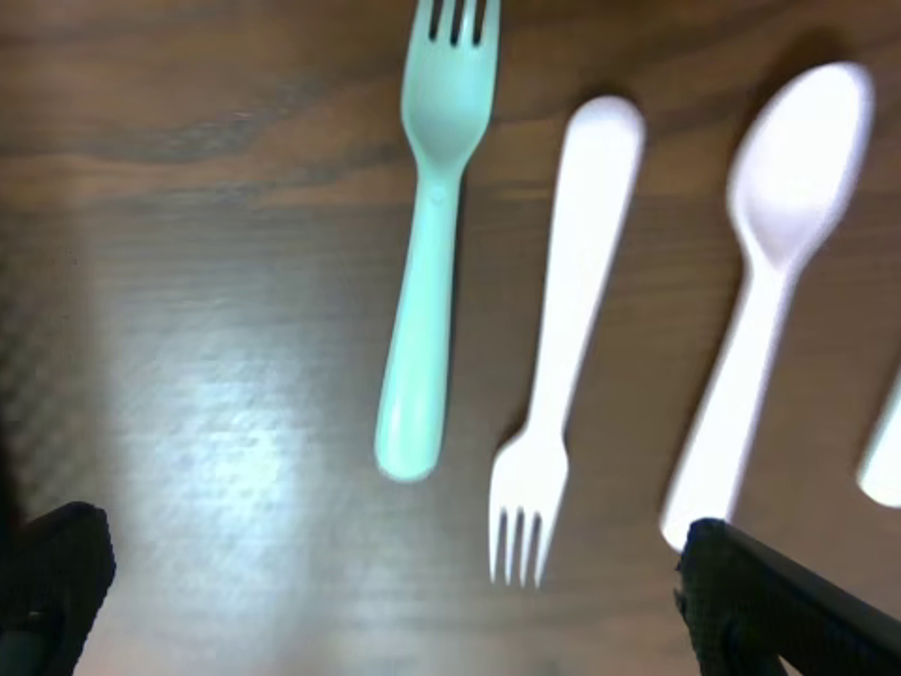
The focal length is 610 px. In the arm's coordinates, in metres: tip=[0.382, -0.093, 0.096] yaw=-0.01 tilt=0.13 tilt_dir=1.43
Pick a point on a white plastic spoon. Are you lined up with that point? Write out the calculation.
White plastic spoon: at (794, 171)
Going straight down, the gripper lands at: (386, 345)
Offset right in the image: about 0.116 m
Offset up in the image: about 0.056 m
Image right, in the arm's axes = (cos(yaw), sin(yaw)) = (cos(-0.01), sin(-0.01)) = (1.000, -0.010)
Image up, in the arm's axes = (-sin(yaw), cos(yaw)) = (0.010, 1.000)
Move = offset right * image right + offset up * image up = 0.116 * (1.000, -0.010) + 0.056 * (0.010, 1.000) = (0.117, 0.055) m
Target = tip + move = (0.382, -0.093) + (0.117, 0.055) = (0.499, -0.038) m
Length of the move = sqrt(0.117^2 + 0.055^2) = 0.129 m
Lined up (within 0.02 m)? 0.129 >= 0.02, so no
